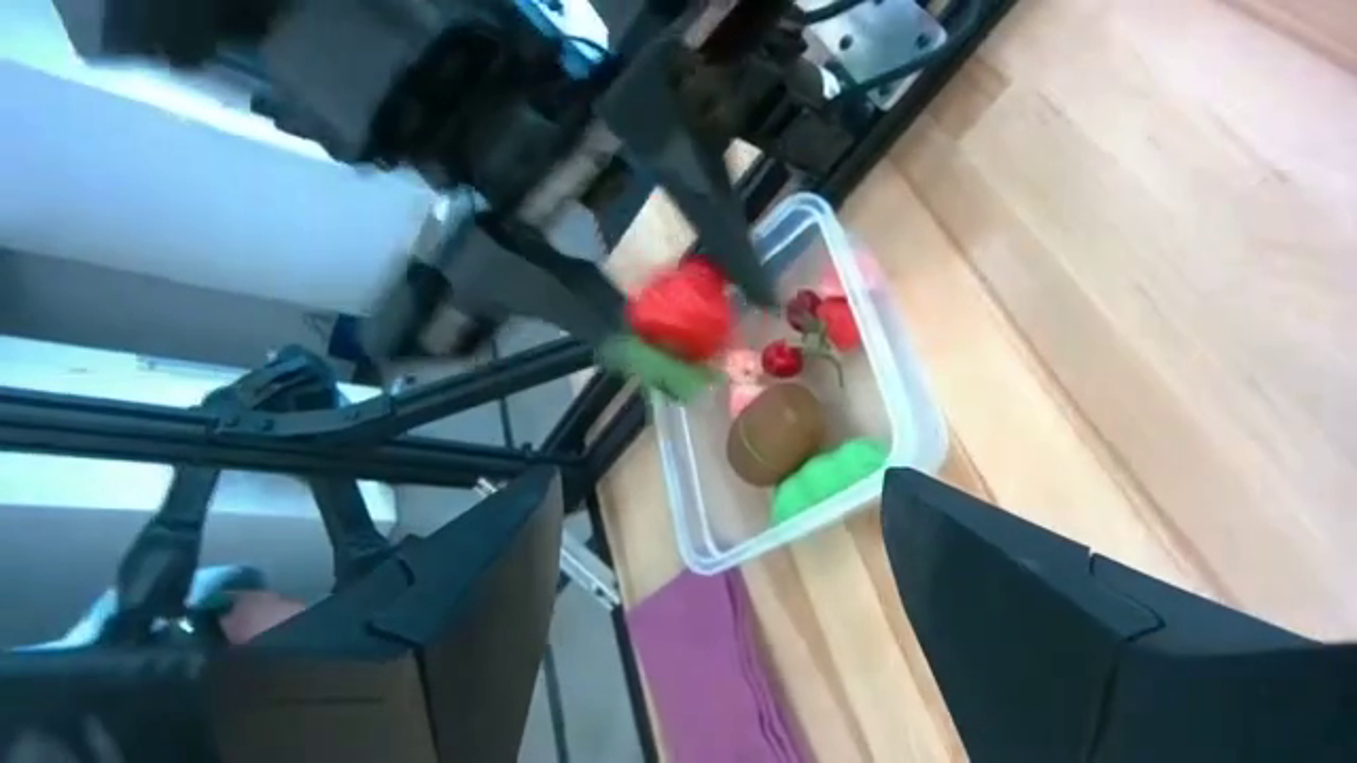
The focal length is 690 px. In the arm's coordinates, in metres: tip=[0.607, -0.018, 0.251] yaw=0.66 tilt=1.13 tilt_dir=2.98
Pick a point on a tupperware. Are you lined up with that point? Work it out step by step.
Tupperware: at (917, 433)
Spot straight below the gripper: (1280, 571)
Gap right in the picture: about -0.094 m
Gap up in the picture: about 0.062 m
Picture right, in the arm's axes = (cos(yaw), sin(yaw)) = (cos(0.66), sin(0.66)) = (0.790, 0.613)
Picture up, in the arm's axes = (-sin(yaw), cos(yaw)) = (-0.613, 0.790)
Move = gap right * picture right + gap up * picture up = -0.094 * (0.790, 0.613) + 0.062 * (-0.613, 0.790) = (-0.112, -0.009) m
Goal = tip + move = (0.607, -0.018) + (-0.112, -0.009) = (0.495, -0.027) m
Distance to move = sqrt((-0.112)^2 + (-0.009)^2) = 0.112 m
Lined up (within 0.02 m)? 0.112 >= 0.02, so no
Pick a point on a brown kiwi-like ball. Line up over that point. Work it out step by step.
Brown kiwi-like ball: at (774, 433)
Spot straight below the gripper: (1280, 571)
Gap right in the picture: about -0.200 m
Gap up in the picture: about 0.090 m
Picture right, in the arm's axes = (cos(yaw), sin(yaw)) = (cos(0.66), sin(0.66)) = (0.790, 0.613)
Picture up, in the arm's axes = (-sin(yaw), cos(yaw)) = (-0.613, 0.790)
Move = gap right * picture right + gap up * picture up = -0.200 * (0.790, 0.613) + 0.090 * (-0.613, 0.790) = (-0.213, -0.052) m
Goal = tip + move = (0.607, -0.018) + (-0.213, -0.052) = (0.394, -0.070) m
Distance to move = sqrt((-0.213)^2 + (-0.052)^2) = 0.219 m
Lined up already (within 0.02 m)? 0.219 >= 0.02, so no
